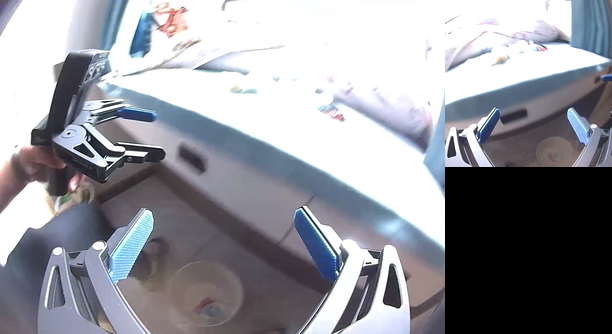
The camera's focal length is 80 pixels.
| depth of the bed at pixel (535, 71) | 19.8cm |
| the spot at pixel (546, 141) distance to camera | 53.6cm |
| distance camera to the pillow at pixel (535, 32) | 60.1cm |
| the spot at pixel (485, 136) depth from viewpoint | 6.7cm |
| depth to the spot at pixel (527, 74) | 18.8cm |
